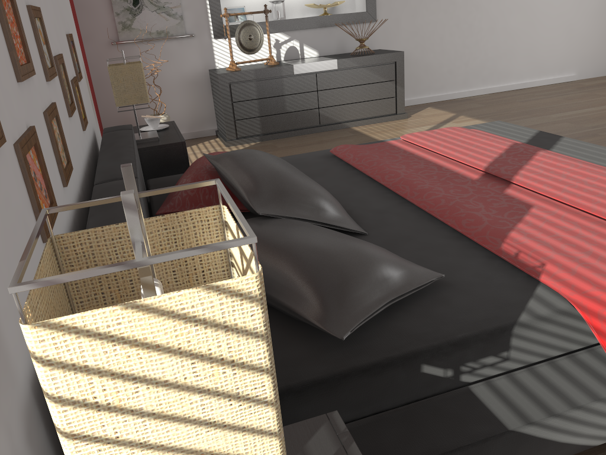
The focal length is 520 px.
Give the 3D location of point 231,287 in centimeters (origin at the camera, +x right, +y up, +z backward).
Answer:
(-6, -5, -41)

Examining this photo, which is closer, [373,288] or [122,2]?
[373,288]

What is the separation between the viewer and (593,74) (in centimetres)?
614

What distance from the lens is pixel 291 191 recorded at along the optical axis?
1.70 metres

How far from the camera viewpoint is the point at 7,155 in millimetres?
915

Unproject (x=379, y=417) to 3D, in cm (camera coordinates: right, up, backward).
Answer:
(17, -42, -116)

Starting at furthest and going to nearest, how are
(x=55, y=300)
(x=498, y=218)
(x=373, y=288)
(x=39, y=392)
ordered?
1. (x=498, y=218)
2. (x=373, y=288)
3. (x=39, y=392)
4. (x=55, y=300)

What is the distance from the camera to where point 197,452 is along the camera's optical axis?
45cm

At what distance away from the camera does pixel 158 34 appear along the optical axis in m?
4.56

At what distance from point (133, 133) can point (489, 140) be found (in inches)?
67.6

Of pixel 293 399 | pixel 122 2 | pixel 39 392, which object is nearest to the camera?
pixel 39 392

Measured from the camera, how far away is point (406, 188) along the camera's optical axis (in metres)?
2.07

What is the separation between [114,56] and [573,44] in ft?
16.1

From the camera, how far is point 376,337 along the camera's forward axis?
4.03 ft

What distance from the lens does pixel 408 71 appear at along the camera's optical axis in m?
5.42

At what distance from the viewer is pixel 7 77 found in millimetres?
1034

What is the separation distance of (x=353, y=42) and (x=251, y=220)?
3997 millimetres

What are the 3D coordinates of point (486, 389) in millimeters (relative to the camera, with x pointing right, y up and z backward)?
(424, -374, -1212)

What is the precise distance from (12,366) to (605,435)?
3.98 ft

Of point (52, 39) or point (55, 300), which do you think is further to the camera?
point (52, 39)

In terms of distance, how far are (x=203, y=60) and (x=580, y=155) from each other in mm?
3421

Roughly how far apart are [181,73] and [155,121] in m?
1.69

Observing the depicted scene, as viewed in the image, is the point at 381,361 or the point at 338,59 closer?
the point at 381,361
